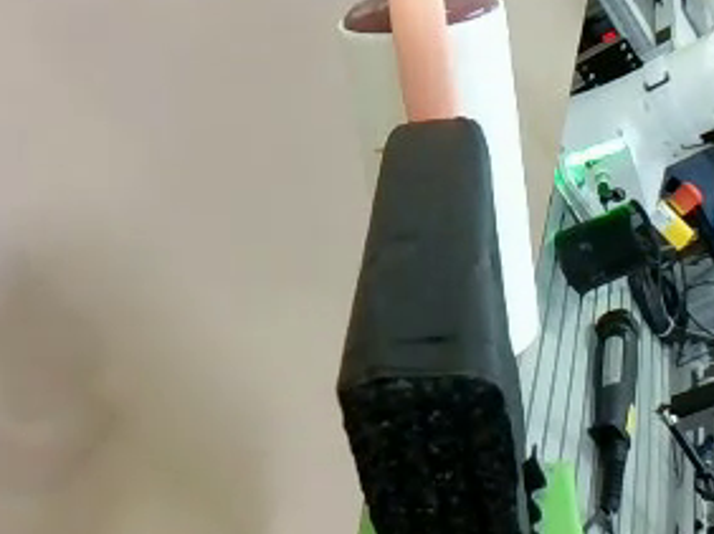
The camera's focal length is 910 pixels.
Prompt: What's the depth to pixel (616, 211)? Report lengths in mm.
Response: 1054mm

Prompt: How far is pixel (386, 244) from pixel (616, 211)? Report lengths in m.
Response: 0.989m

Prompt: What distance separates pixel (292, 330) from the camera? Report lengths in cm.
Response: 36.9cm

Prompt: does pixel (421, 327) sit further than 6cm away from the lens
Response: yes

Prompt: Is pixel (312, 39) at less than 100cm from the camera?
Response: yes

